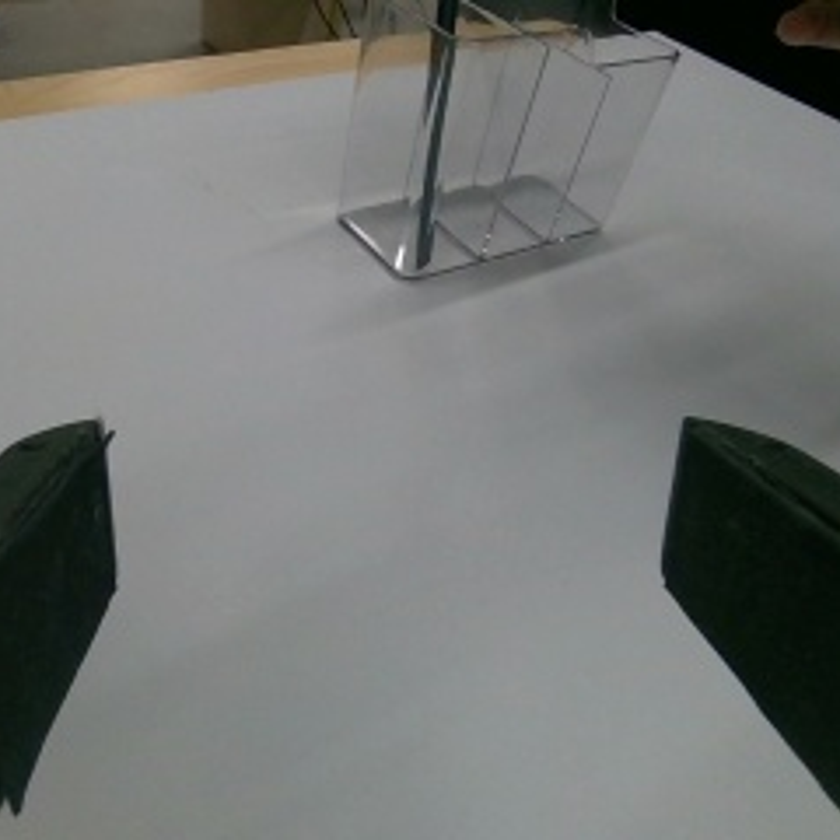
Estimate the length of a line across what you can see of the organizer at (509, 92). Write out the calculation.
True size ≈ 13.3 cm
Edge pixels: (348, 138), (642, 138)
Size in pixels = 642 − 348 = 294 px
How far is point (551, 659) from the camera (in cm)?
20.9
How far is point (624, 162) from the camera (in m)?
0.35
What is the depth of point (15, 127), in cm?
38.4
